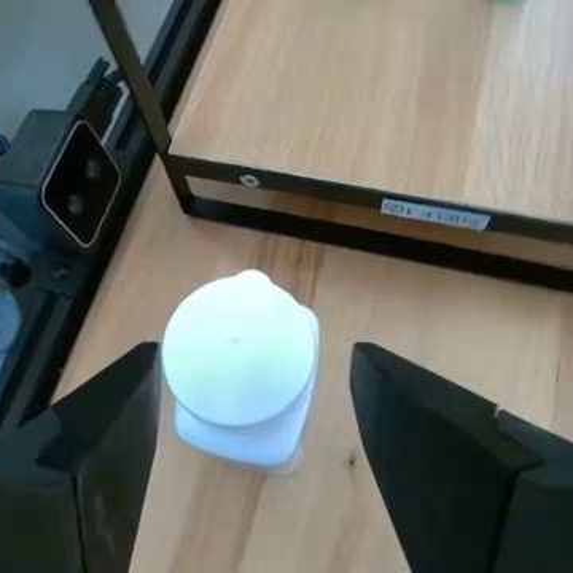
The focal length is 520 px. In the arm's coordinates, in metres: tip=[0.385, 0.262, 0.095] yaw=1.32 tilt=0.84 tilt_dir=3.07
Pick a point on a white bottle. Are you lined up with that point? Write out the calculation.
White bottle: at (239, 352)
Spot straight below the gripper: (272, 388)
Gap right in the picture ≈ -0.007 m
Gap up in the picture ≈ 0.008 m
Picture right, in the arm's axes = (cos(yaw), sin(yaw)) = (cos(1.32), sin(1.32)) = (0.248, 0.969)
Picture up, in the arm's axes = (-sin(yaw), cos(yaw)) = (-0.969, 0.248)
Move = gap right * picture right + gap up * picture up = -0.007 * (0.248, 0.969) + 0.008 * (-0.969, 0.248) = (-0.009, -0.005) m
New position = tip + move = (0.385, 0.262) + (-0.009, -0.005) = (0.376, 0.257) m
Distance to move = sqrt((-0.009)^2 + (-0.005)^2) = 0.010 m
Lined up (within 0.02 m)? 0.010 < 0.02, so yes
